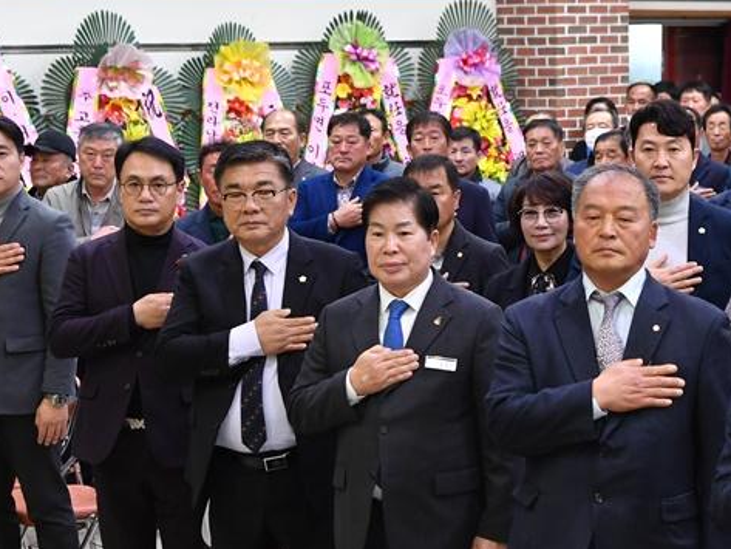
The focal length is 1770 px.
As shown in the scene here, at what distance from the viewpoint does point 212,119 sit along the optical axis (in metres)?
11.1

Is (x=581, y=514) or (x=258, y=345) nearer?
(x=581, y=514)

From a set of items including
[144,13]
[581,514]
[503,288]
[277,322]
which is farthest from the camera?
[144,13]

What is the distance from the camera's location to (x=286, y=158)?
200 inches

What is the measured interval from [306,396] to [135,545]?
4.03ft

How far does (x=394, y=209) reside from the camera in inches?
174

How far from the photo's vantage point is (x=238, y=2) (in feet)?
38.1

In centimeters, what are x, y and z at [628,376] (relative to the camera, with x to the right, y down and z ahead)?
(56, 22, 376)

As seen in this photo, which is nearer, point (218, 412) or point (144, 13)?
point (218, 412)

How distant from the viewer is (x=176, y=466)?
525cm

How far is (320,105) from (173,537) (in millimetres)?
6562

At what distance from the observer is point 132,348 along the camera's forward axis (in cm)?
542

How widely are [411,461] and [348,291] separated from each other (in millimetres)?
847

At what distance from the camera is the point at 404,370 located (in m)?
4.28

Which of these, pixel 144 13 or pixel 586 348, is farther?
pixel 144 13

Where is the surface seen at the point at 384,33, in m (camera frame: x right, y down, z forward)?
(0.13, -1.67, 12.32)

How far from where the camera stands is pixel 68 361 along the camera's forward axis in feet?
19.8

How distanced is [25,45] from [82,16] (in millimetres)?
438

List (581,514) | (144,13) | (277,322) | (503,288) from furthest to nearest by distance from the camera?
(144,13) → (503,288) → (277,322) → (581,514)

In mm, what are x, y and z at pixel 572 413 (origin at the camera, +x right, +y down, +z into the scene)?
(450, 303, 3823)

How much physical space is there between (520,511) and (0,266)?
255 cm

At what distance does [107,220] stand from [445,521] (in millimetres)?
3782

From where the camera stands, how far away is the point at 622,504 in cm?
383
